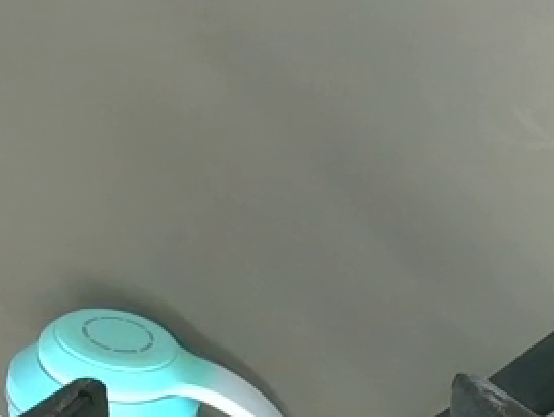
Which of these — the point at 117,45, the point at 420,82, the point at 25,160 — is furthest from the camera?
the point at 25,160

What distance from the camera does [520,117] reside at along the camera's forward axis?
32.4cm

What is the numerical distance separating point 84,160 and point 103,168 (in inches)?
0.40

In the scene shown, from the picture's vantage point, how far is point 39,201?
401mm

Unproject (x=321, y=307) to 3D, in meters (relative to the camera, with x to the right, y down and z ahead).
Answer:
(0.021, 0.047, 0.373)

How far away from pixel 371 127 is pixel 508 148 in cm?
5.7

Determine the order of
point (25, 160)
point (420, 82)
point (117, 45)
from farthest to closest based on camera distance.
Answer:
point (25, 160), point (117, 45), point (420, 82)

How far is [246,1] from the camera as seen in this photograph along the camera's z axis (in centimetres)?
34.2

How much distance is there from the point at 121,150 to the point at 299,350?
127 mm

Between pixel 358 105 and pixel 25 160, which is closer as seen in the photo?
pixel 358 105

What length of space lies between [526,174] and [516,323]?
0.221ft

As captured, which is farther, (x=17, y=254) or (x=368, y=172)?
(x=17, y=254)

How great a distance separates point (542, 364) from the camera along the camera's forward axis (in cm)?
35.5

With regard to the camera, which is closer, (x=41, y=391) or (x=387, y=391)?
(x=41, y=391)

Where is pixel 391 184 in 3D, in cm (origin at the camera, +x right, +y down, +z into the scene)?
(4.9, -1.0, 34.7)

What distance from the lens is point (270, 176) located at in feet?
1.186

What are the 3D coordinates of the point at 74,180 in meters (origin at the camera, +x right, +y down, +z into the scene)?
(-0.098, -0.013, 0.391)

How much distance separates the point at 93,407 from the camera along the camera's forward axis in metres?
0.137

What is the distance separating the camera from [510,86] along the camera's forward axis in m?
0.322

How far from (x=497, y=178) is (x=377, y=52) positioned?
7.2cm

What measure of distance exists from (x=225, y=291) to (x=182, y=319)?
3.0 centimetres

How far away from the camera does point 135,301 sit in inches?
15.83

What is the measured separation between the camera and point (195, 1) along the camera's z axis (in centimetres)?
34.8
